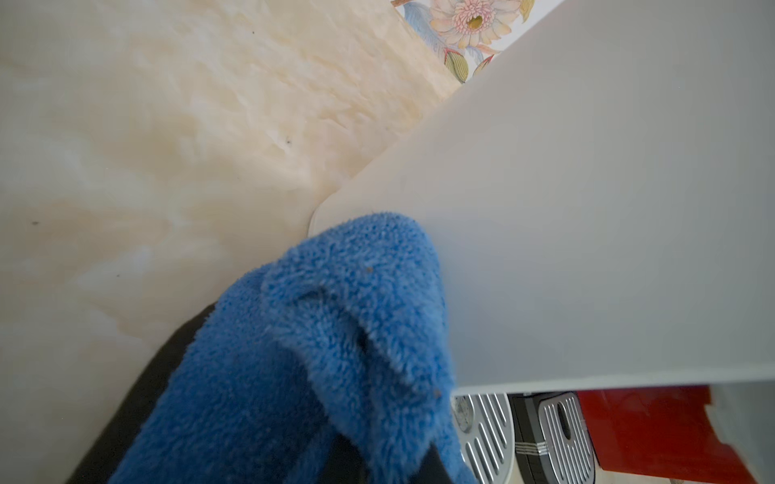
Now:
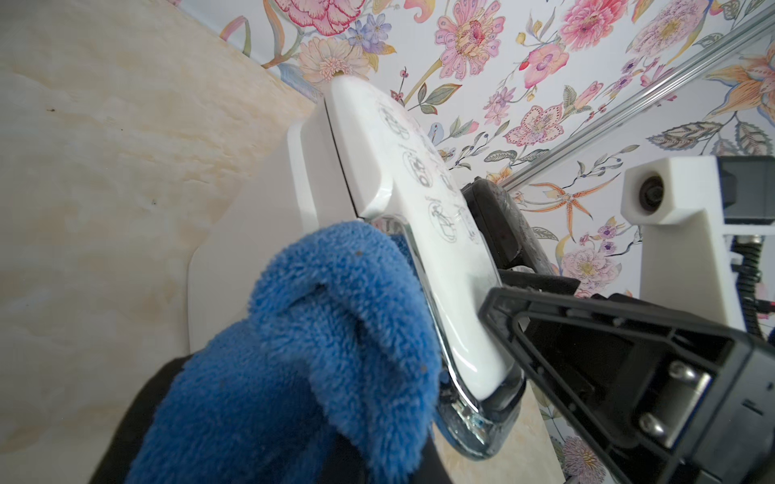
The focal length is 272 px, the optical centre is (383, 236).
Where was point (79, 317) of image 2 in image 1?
[191, 304]
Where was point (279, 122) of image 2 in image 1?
[410, 71]
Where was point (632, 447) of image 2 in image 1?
moved
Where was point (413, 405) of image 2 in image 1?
on the gripper
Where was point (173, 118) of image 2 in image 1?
[308, 35]
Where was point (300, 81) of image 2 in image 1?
[426, 29]
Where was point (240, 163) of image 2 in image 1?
[376, 110]
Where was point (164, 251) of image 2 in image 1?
[299, 214]
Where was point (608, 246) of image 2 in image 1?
out of view
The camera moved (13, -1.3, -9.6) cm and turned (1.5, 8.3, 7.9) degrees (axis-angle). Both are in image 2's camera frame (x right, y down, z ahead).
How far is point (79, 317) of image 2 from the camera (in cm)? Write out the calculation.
Same point in image 1: (191, 304)
Lens distortion: small
Without the rotation = (191, 304) rotated by (-1.5, -8.3, -7.9) degrees = (137, 353)
Parallax in x = 137 - 79 = 58 px
Pixels from centre = 137 - 383 = -246 px
Depth = (focal length * move right - pixels from centre * move ahead) / parallax = (272 * 13 - (-246) * (-9.6)) / 58 = (3536 - 2361.6) / 58 = 1174.4 / 58 = 20.2 cm
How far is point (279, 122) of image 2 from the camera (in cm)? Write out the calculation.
Same point in image 1: (410, 71)
Lens distortion: small, but non-square pixels can throw off triangulation
Estimated depth ≈ 45.3 cm
